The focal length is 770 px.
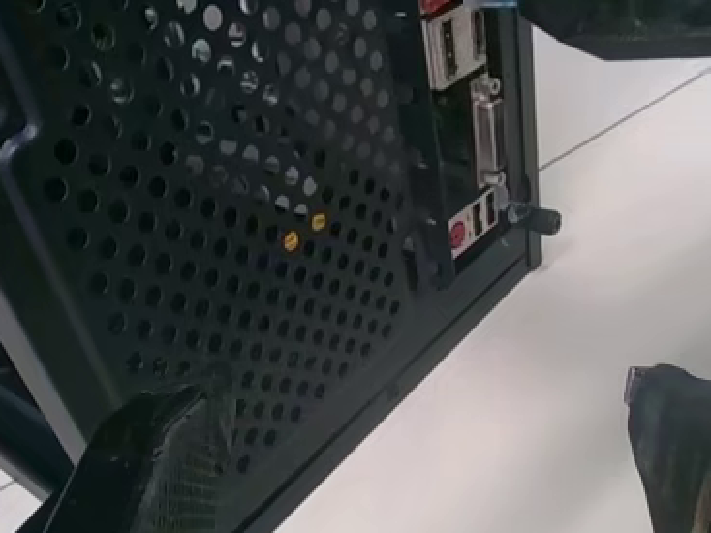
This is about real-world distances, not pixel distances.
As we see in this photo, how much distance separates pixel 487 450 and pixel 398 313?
50mm

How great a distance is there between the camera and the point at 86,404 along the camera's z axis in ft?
0.531

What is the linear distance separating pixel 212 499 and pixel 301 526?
0.133 meters

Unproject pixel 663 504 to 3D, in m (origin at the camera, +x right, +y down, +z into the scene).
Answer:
(0.037, 0.029, 0.090)

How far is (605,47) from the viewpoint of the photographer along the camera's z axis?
173 millimetres

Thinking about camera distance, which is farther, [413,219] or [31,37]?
[413,219]

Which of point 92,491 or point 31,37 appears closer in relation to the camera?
point 92,491

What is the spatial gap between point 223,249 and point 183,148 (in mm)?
28

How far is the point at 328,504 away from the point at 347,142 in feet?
0.344

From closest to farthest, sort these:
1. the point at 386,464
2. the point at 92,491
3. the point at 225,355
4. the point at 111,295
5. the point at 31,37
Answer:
the point at 92,491 → the point at 31,37 → the point at 111,295 → the point at 225,355 → the point at 386,464

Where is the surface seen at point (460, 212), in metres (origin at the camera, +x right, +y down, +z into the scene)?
(0.035, -0.018, 0.258)

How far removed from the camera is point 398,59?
8.39 inches

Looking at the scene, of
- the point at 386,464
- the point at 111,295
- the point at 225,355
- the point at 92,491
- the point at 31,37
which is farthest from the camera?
the point at 386,464

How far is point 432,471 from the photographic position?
226 mm

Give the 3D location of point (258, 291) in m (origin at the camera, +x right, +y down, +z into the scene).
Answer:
(-0.024, 0.007, 0.194)

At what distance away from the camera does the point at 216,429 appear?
96 millimetres

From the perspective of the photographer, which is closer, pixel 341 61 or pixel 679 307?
pixel 341 61

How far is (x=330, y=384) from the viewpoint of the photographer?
0.720ft

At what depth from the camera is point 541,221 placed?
0.289m

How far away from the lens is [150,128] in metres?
0.160

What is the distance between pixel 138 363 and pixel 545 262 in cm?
18.3

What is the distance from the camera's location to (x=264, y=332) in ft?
0.650

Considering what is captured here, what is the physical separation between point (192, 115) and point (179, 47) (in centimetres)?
1.4
